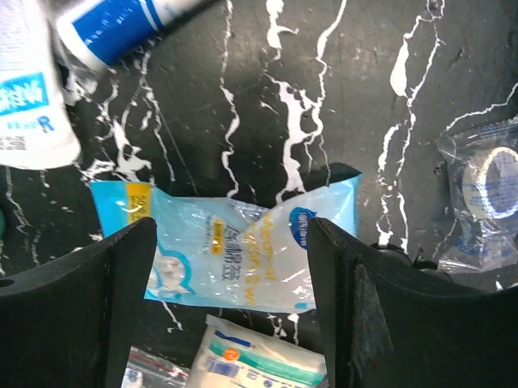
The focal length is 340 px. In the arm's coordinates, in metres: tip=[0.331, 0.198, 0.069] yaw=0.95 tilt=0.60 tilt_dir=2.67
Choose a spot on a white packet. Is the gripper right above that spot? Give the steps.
White packet: at (22, 128)
Spot straight below the gripper: (242, 187)
Offset right in the image ≈ -0.115 m
Offset up in the image ≈ 0.036 m
Image right, in the arm's axes = (cos(yaw), sin(yaw)) = (cos(0.95), sin(0.95)) = (0.582, 0.813)
Image up, in the arm's axes = (-sin(yaw), cos(yaw)) = (-0.813, 0.582)
Move = offset right × image right + offset up × image up = -0.115 × (0.582, 0.813) + 0.036 × (-0.813, 0.582) = (-0.096, -0.073) m
New position = tip + move = (0.331, 0.198) + (-0.096, -0.073) = (0.235, 0.125) m
Distance to move = √((-0.096)² + (-0.073)²) = 0.121 m
Lined up (within 0.02 m)? 0.121 ≥ 0.02, so no
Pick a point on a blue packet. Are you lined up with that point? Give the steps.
Blue packet: at (228, 253)
Spot straight below the gripper: (242, 187)
Offset right in the image ≈ -0.006 m
Offset up in the image ≈ -0.033 m
Image right, in the arm's axes = (cos(yaw), sin(yaw)) = (cos(0.95), sin(0.95)) = (0.582, 0.813)
Image up, in the arm's axes = (-sin(yaw), cos(yaw)) = (-0.813, 0.582)
Move = offset right × image right + offset up × image up = -0.006 × (0.582, 0.813) + (-0.033) × (-0.813, 0.582) = (0.023, -0.024) m
New position = tip + move = (0.331, 0.198) + (0.023, -0.024) = (0.354, 0.174) m
Distance to move = √(0.023² + (-0.024)²) = 0.033 m
Lined up (within 0.02 m)? 0.033 ≥ 0.02, so no
